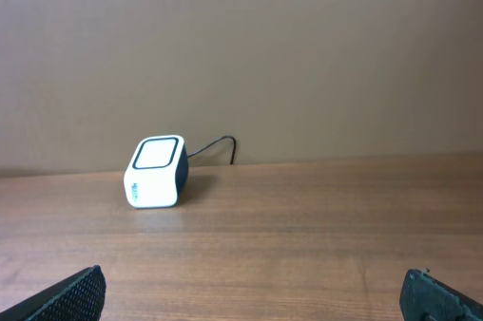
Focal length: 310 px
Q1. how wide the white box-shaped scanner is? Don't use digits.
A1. Ten centimetres

